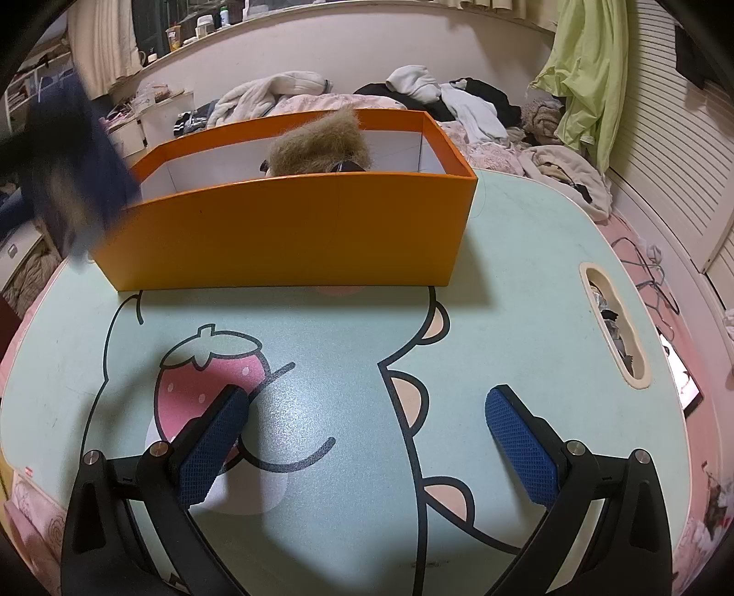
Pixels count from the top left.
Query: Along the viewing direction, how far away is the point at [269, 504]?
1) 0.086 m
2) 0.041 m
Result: 1
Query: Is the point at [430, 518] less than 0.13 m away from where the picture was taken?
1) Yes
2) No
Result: 1
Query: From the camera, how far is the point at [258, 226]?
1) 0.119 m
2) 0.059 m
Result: 1
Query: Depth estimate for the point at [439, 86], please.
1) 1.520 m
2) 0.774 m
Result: 2
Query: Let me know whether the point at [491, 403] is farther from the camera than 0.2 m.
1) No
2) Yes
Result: 1
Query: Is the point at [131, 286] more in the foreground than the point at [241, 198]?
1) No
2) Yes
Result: 1
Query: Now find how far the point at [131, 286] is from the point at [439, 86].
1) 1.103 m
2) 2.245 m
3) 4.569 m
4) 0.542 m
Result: 1
